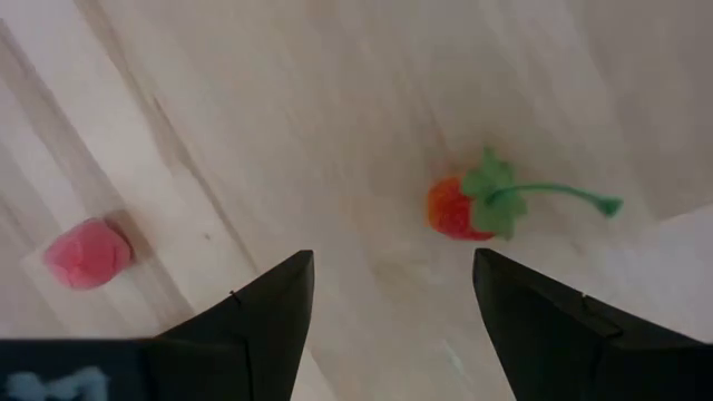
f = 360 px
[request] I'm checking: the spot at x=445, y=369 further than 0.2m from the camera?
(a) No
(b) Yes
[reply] (a) No
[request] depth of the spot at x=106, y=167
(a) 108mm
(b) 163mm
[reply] (b) 163mm
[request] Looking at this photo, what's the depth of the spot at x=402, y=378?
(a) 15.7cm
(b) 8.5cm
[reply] (a) 15.7cm
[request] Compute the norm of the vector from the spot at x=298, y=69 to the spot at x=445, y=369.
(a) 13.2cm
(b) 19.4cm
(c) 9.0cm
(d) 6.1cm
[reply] (a) 13.2cm
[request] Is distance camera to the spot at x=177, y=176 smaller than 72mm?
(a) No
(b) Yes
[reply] (a) No
